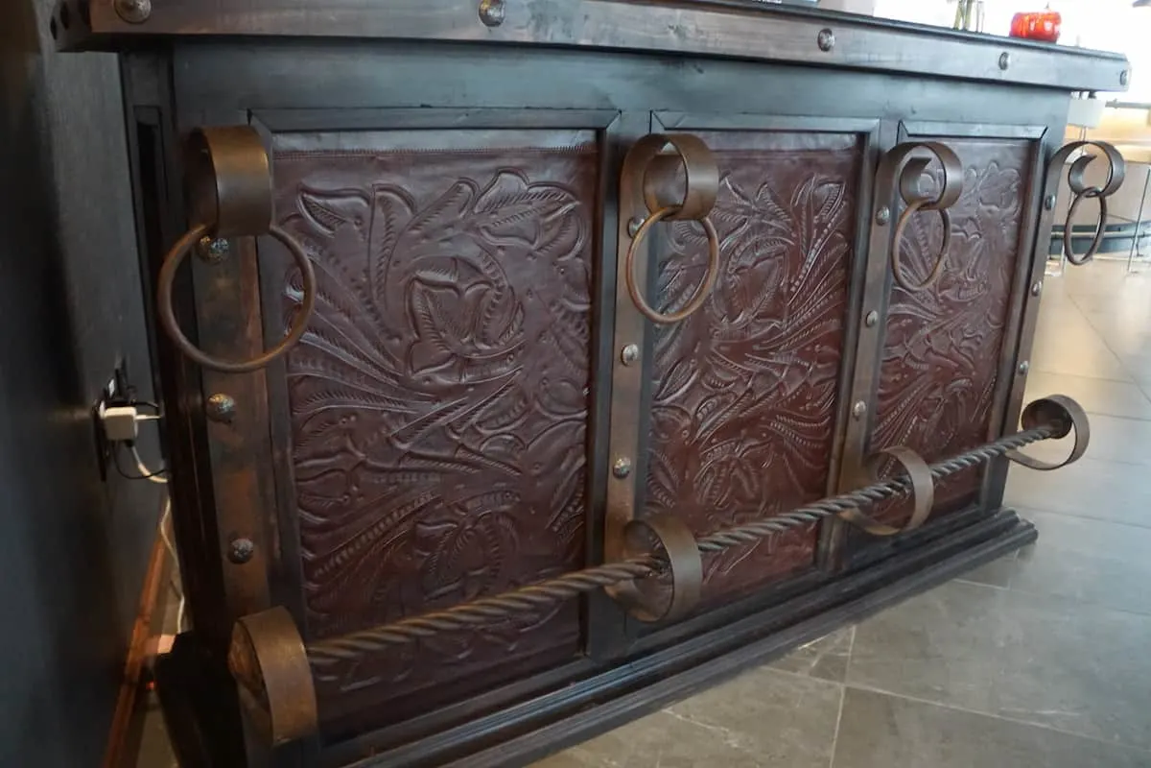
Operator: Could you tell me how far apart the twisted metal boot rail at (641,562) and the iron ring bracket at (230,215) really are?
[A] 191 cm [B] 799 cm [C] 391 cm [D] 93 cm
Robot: D
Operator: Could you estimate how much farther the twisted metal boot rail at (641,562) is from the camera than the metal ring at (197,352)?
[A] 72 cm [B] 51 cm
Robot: B
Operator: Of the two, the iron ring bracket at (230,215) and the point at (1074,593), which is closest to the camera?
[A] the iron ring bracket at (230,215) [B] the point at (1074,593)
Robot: A
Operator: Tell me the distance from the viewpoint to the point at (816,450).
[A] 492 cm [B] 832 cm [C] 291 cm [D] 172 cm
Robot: C
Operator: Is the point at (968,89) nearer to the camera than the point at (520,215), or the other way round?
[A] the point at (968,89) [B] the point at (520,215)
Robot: B
